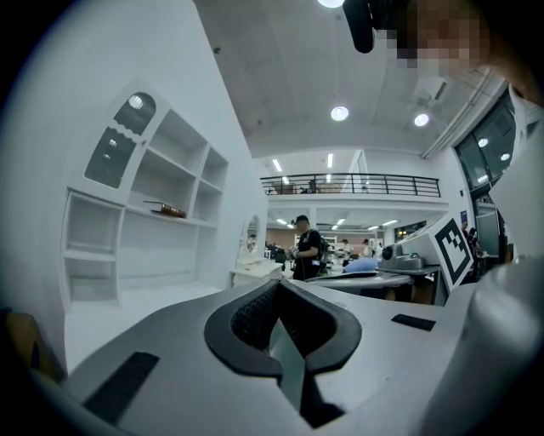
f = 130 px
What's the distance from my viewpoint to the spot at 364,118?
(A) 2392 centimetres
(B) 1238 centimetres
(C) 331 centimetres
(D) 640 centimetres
(C) 331 centimetres

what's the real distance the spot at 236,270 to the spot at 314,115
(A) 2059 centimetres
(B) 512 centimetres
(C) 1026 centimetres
(B) 512 centimetres

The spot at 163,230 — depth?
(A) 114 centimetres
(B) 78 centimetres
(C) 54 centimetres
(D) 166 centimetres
(B) 78 centimetres

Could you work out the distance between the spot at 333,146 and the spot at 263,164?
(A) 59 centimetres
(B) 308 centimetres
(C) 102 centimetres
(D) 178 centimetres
(B) 308 centimetres

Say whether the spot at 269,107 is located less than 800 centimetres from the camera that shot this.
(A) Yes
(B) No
(A) Yes

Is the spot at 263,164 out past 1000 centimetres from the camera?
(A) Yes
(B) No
(B) No

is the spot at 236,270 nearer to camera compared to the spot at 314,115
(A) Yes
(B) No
(A) Yes

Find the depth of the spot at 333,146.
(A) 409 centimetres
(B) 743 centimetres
(A) 409 centimetres

